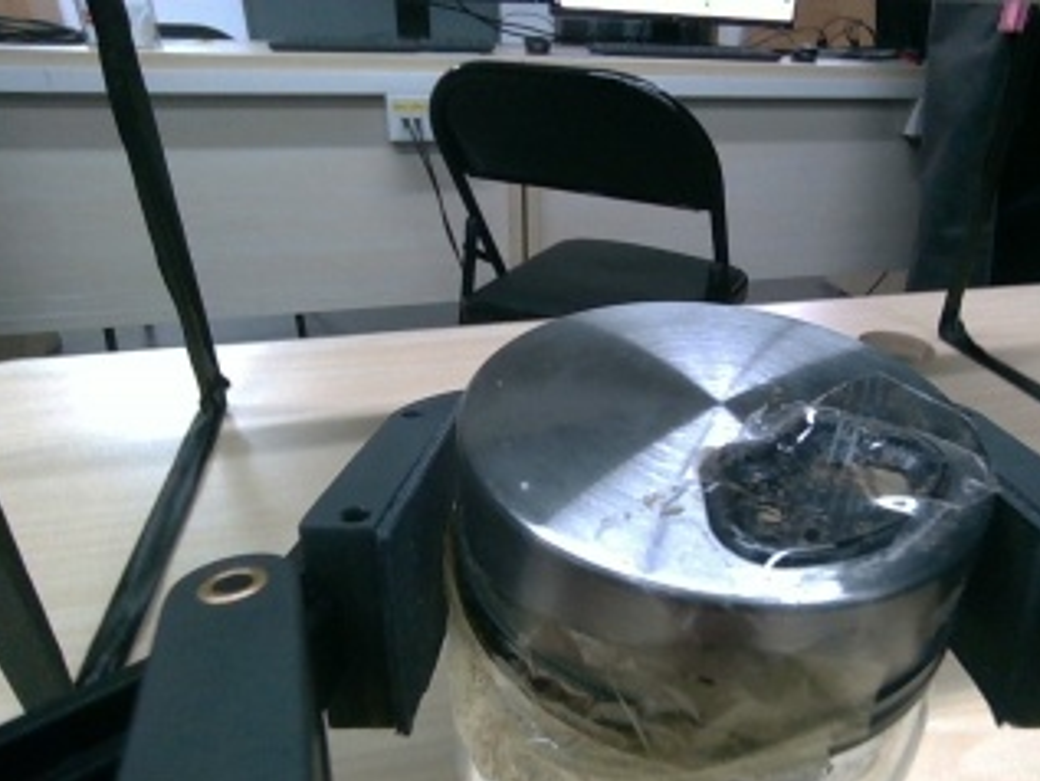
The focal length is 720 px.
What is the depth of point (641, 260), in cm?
126.9
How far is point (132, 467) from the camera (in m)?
0.384
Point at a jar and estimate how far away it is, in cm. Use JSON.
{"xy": [726, 480], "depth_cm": 7.6}
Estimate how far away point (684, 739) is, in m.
0.069
